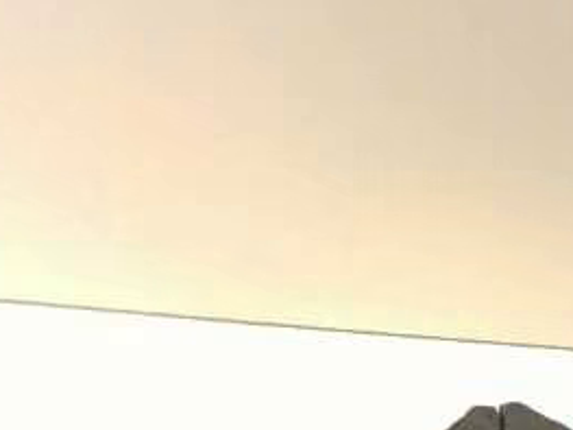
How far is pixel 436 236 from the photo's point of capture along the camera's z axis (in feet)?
2.08

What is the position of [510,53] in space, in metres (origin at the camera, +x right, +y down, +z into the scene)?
(0.139, -0.099, 0.573)

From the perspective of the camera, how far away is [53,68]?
594mm

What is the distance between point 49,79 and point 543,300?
356mm

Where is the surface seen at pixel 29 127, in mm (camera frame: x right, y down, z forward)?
(-153, -52, 613)

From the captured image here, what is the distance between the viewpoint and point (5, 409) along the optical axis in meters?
0.58

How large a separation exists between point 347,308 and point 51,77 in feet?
0.80

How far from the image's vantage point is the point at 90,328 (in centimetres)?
64.9

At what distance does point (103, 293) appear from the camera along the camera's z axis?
0.67 meters

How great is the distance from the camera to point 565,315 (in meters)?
0.66

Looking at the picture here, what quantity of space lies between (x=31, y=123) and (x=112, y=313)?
138 millimetres

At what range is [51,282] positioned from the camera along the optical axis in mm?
665

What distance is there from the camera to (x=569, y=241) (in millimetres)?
632

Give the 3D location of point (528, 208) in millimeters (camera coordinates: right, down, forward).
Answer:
(164, -4, 621)

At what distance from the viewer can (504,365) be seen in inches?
25.39
